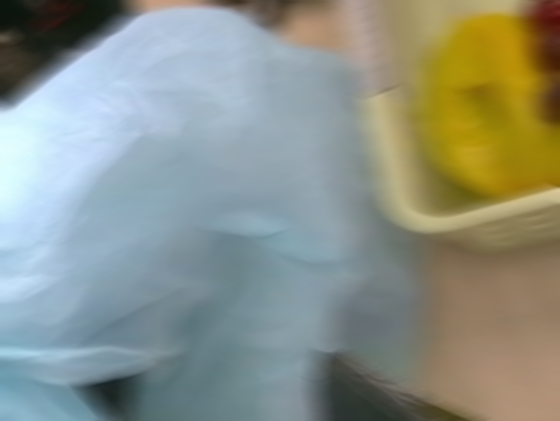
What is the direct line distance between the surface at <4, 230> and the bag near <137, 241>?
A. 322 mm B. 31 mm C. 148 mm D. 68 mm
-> B
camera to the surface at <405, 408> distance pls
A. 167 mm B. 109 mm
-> B
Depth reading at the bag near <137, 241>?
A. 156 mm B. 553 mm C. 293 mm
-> A
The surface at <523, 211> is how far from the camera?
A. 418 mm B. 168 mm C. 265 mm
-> C
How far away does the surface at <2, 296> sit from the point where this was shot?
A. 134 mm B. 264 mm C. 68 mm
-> A
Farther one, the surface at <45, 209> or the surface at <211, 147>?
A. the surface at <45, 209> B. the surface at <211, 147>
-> B
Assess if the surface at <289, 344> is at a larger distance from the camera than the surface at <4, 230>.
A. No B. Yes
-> B
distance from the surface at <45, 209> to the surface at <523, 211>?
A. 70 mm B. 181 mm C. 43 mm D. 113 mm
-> B
